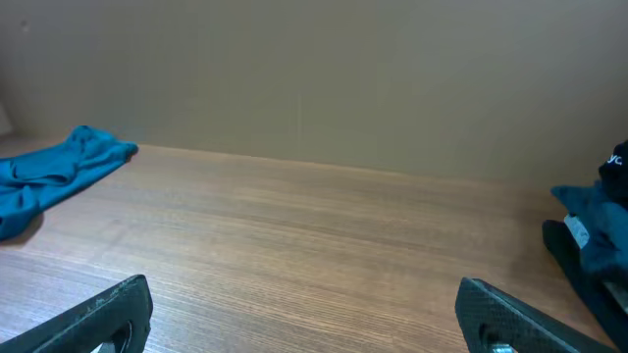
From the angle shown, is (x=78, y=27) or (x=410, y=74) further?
(x=78, y=27)

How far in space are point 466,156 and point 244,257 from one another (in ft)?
1.38

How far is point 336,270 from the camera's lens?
37.1 cm

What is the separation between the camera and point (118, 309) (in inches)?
3.03

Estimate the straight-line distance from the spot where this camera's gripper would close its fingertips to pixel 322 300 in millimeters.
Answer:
254

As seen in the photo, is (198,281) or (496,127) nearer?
(198,281)

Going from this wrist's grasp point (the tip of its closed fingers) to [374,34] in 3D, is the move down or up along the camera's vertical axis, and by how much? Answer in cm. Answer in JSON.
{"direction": "up", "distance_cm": 26.3}

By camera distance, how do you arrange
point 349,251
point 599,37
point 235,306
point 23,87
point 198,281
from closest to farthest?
point 235,306 → point 198,281 → point 349,251 → point 599,37 → point 23,87

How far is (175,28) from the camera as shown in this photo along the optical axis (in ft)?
1.97

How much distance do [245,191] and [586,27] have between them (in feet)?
1.82

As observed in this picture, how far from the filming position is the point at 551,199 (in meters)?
0.51

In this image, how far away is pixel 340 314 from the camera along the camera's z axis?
1.029ft

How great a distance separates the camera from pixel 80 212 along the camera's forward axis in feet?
1.60

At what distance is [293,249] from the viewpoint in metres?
0.41

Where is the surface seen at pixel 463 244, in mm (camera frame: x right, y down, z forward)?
(199, 90, 412)

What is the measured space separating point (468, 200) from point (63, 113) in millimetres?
935

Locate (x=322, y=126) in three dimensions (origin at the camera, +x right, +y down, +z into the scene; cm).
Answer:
(2.3, -9.4, 61.4)

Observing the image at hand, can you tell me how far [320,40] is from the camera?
54.0 centimetres

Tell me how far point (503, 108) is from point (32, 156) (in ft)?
2.97

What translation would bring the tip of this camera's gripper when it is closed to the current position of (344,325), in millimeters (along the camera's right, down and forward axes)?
(33, 108, 208)

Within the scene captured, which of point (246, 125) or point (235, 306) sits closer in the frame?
point (235, 306)

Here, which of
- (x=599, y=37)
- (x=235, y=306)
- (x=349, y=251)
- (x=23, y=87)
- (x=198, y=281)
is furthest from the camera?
(x=23, y=87)

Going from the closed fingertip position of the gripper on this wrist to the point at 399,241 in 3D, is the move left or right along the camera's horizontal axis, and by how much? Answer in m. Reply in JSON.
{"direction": "right", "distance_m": 0.118}

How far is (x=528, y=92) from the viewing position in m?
0.49

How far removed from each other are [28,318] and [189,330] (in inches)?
6.46

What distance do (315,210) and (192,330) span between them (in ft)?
0.80

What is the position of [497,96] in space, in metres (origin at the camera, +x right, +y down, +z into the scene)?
(0.299, -0.127, 0.507)
